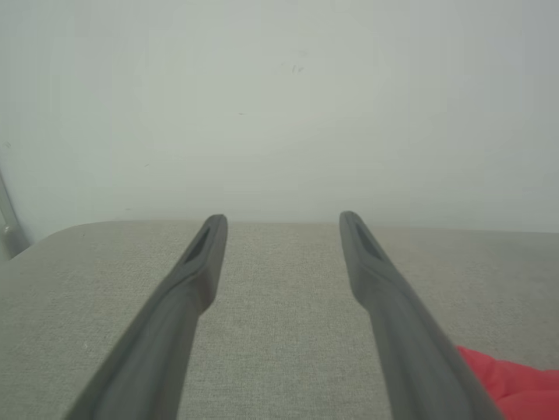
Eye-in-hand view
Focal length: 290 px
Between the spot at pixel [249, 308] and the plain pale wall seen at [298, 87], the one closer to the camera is the spot at pixel [249, 308].
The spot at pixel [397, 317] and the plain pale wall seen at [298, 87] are 57 cm apart.
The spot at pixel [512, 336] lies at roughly 27 cm from the camera.
